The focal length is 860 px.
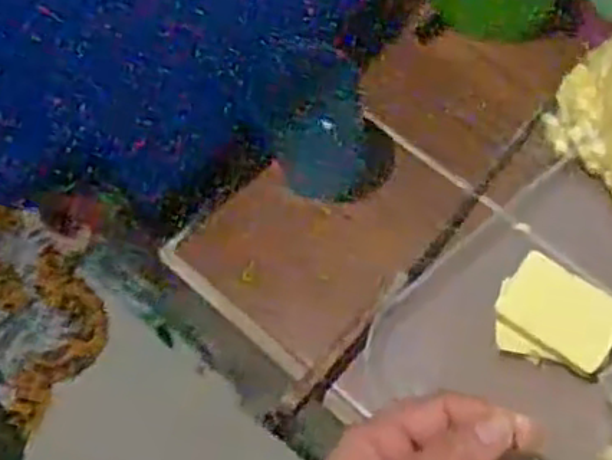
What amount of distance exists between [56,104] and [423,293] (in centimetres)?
22.7

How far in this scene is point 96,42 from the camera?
46.5 centimetres

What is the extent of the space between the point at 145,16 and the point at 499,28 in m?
0.246

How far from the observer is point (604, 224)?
0.568 metres

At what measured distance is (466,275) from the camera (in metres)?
0.515

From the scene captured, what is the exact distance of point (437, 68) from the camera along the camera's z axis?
0.587m

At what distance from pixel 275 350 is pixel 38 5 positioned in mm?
260

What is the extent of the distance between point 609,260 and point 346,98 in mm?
211

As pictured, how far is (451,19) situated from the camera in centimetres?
57.5

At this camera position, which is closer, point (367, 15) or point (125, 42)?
point (125, 42)

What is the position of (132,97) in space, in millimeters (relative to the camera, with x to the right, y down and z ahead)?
(-94, -74, 492)

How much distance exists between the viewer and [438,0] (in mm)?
567

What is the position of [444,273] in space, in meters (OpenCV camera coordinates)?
(0.083, 0.026, 0.516)

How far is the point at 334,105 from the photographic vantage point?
0.561 metres

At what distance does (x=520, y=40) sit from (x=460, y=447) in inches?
13.13

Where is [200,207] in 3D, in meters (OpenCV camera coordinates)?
(-0.063, -0.015, 0.549)

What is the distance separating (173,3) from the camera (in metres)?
0.486

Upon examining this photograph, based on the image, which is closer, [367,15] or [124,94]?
[124,94]

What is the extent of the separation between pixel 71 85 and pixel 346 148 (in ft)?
0.600

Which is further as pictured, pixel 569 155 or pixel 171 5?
pixel 569 155

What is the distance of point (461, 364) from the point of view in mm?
505
